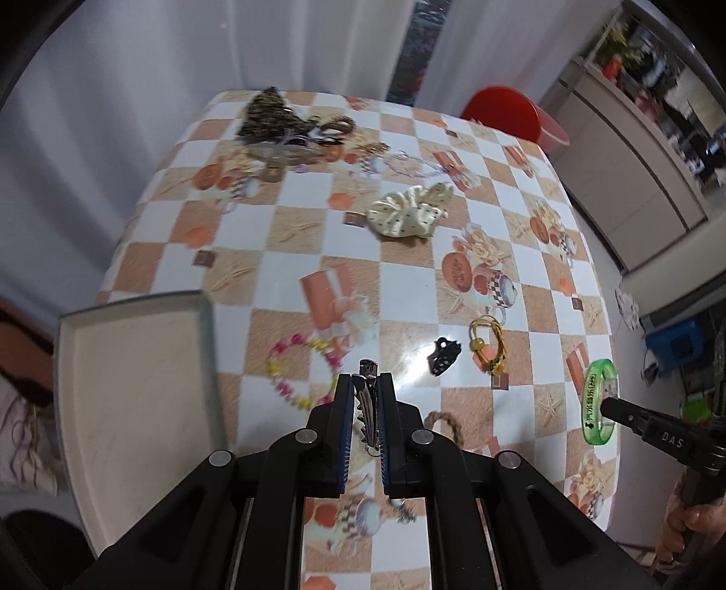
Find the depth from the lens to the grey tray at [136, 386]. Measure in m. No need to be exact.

0.20 metres

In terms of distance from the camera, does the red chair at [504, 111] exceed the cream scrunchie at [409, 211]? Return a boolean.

true

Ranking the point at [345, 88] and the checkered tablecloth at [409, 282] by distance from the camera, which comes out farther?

the point at [345, 88]

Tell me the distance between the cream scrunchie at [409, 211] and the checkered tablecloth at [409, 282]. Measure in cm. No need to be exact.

8 centimetres

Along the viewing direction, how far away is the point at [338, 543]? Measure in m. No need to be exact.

0.19 metres

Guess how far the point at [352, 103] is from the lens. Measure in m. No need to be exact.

0.43 metres

